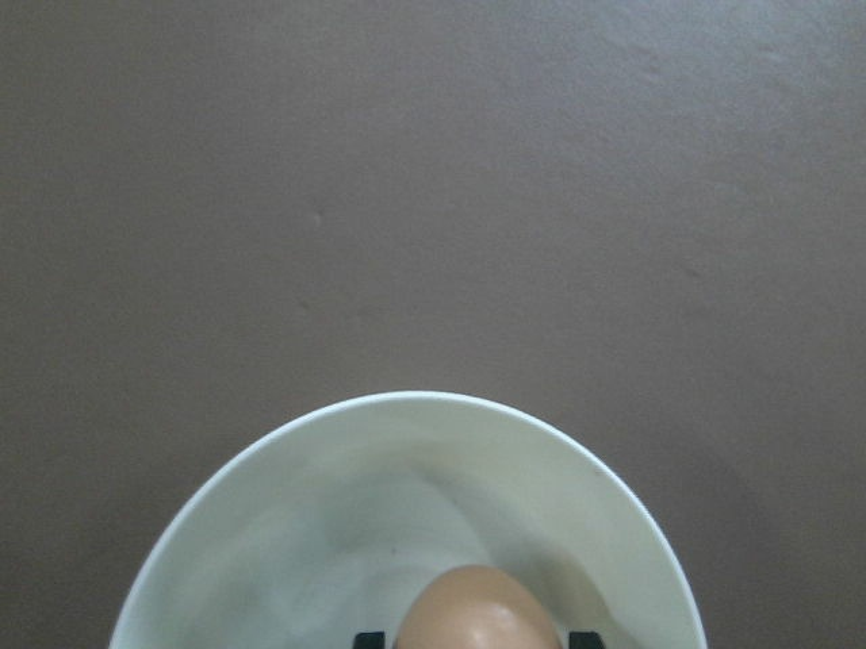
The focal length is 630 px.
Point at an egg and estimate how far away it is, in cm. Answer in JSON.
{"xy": [474, 607], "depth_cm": 15.3}
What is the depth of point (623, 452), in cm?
19.2
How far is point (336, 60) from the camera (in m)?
0.210
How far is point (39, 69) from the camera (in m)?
0.195
